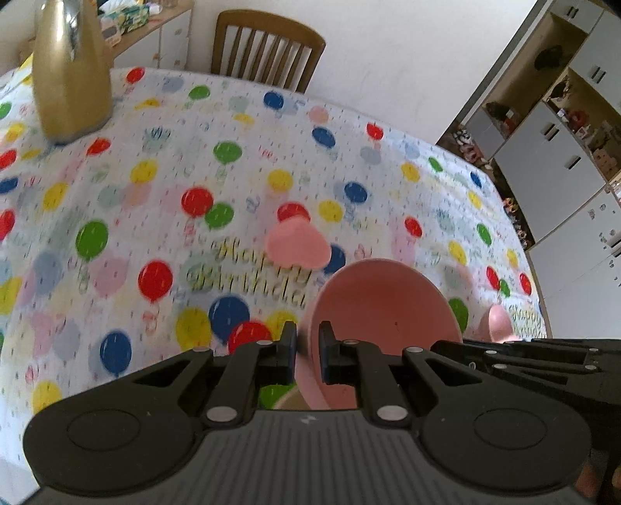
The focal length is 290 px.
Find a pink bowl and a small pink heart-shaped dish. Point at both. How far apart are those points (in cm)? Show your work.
Pink bowl: at (380, 302), depth ≈ 18.7 cm
Small pink heart-shaped dish: at (294, 242), depth ≈ 33.7 cm
Difference in the image plane ≈ 7.9 cm
Depth difference = 33.7 − 18.7 = 15.0 cm
Straight-line distance = √(difference in the image plane² + depth difference²) = √(7.9² + 15.0²) = 17.0 cm
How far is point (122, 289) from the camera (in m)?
0.26
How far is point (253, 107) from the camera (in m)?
0.47
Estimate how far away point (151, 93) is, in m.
0.42
